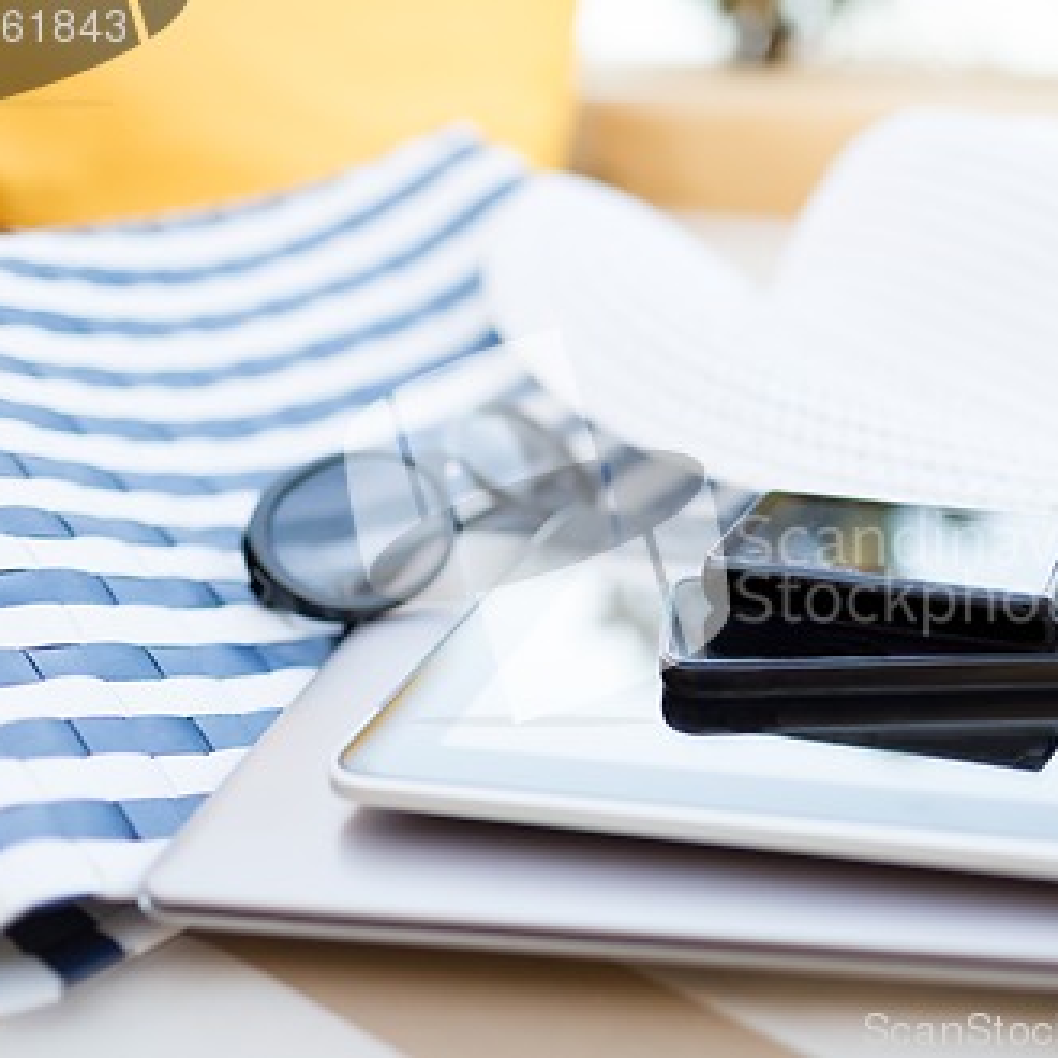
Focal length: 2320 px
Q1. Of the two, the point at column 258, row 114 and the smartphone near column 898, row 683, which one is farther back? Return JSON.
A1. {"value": "point at column 258, row 114"}

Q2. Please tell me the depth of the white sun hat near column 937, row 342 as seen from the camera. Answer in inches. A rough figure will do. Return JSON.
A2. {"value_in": 32}

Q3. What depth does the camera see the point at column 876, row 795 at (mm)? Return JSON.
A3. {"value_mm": 509}

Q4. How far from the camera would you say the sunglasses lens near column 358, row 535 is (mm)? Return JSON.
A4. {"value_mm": 662}

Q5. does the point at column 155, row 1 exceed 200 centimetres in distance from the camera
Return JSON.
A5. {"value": false}

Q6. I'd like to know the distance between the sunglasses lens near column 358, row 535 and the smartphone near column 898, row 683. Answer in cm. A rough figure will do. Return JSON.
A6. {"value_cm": 19}

